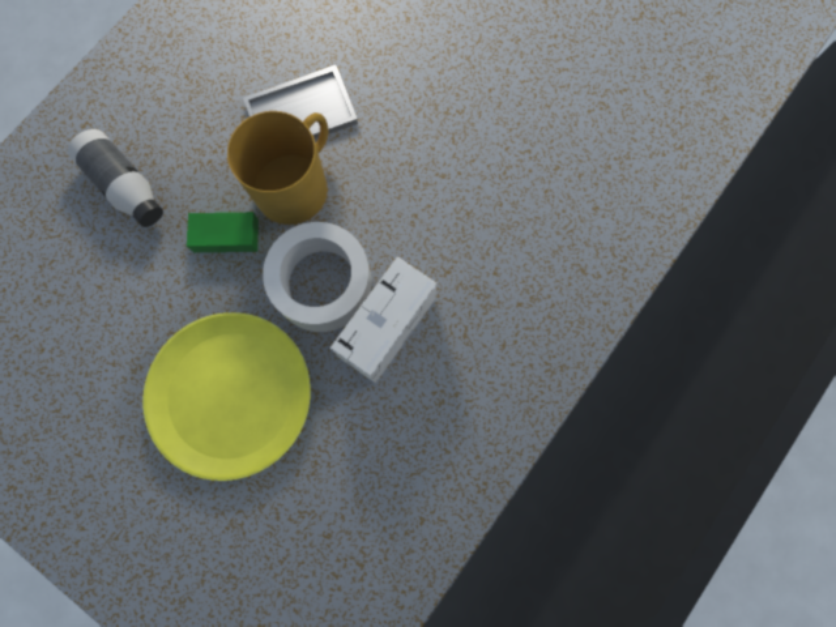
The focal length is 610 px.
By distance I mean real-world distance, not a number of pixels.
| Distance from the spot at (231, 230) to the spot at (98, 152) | 170 mm |
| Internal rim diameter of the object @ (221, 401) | 172 mm |
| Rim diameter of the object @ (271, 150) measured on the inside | 87 mm |
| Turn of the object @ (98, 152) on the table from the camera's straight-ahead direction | 43° |
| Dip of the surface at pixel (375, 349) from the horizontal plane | 0° |
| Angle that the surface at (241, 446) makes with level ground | 0° |
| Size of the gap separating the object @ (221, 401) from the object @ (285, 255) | 14 mm |
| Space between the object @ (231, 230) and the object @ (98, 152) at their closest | 31 mm |
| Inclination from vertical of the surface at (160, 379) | 59° |
